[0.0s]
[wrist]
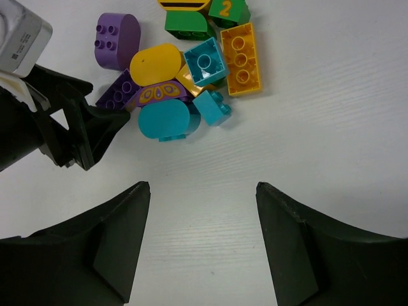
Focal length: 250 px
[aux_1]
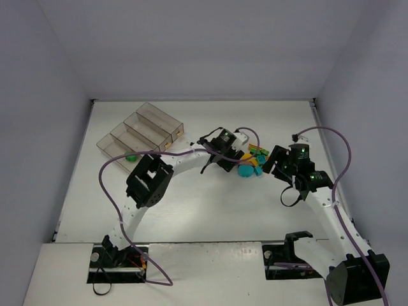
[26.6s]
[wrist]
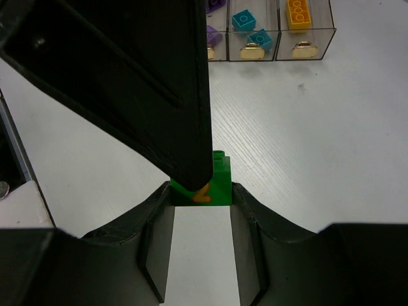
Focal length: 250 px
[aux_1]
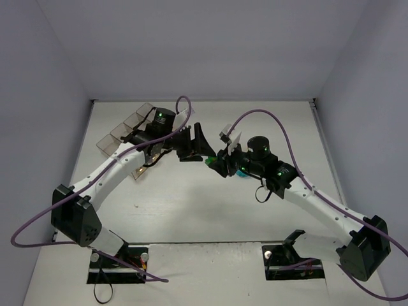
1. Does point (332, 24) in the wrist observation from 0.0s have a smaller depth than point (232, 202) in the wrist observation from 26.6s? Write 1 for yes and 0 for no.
0
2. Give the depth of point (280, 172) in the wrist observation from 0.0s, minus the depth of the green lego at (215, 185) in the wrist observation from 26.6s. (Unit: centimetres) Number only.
13.0
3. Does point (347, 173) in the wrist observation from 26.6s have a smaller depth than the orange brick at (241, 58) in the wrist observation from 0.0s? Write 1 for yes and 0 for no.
0
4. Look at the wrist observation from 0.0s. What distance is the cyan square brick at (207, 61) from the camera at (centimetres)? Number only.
23.0
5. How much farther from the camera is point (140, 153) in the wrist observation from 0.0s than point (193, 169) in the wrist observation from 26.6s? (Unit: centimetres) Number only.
21.8
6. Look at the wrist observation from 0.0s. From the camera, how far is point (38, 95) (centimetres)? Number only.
19.1
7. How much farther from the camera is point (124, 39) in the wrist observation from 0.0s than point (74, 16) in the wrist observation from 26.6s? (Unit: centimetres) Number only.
20.6
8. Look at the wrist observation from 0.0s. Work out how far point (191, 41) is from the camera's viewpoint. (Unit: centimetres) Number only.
27.7
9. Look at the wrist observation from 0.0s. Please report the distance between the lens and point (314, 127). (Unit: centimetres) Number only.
24.3
